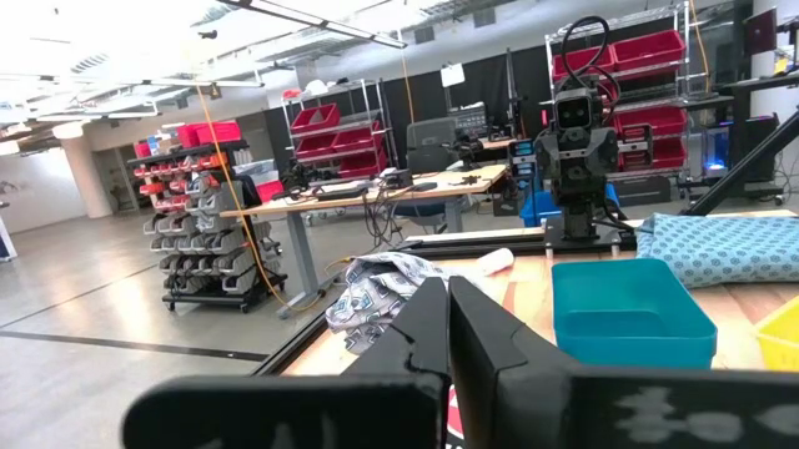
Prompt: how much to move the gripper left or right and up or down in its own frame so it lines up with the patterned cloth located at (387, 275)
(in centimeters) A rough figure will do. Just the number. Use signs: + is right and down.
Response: [-3, 16]

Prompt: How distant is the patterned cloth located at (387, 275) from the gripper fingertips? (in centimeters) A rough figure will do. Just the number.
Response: 36

